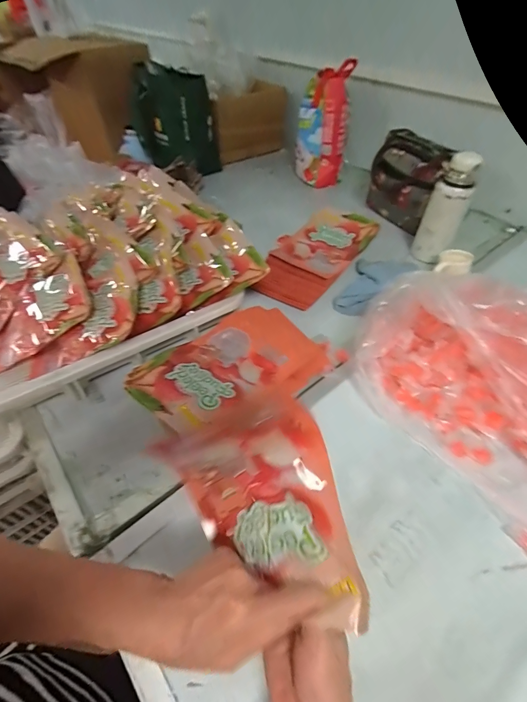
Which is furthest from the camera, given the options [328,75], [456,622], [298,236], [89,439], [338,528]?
[328,75]

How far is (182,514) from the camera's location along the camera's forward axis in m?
0.409

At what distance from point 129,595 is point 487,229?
107.6 cm

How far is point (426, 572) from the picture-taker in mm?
377

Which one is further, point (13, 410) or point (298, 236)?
point (298, 236)

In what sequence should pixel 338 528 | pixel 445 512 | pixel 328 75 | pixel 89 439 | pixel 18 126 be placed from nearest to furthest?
pixel 338 528, pixel 445 512, pixel 89 439, pixel 328 75, pixel 18 126

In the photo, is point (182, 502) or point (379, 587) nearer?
point (379, 587)

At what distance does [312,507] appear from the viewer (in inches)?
11.51

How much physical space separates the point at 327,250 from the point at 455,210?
0.869ft

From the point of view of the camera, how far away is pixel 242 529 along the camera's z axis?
1.035 feet

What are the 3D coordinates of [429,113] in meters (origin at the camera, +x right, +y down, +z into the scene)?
(0.655, -0.941, 1.322)

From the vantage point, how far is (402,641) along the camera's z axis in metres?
0.340

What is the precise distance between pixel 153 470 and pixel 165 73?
1.075m

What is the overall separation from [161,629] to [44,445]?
13.10 inches

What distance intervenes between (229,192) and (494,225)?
0.798 meters

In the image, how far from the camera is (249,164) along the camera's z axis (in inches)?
46.66

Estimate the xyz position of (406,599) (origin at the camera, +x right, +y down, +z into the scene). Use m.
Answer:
(0.154, 0.268, 0.361)

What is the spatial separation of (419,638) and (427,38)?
1971 mm

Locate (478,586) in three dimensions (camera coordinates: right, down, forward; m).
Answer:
(0.237, 0.259, 0.368)

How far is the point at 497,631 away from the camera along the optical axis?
0.341 meters

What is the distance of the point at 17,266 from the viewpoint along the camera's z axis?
0.593m

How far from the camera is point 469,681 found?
31.8cm

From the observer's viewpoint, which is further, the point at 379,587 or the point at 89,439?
the point at 89,439
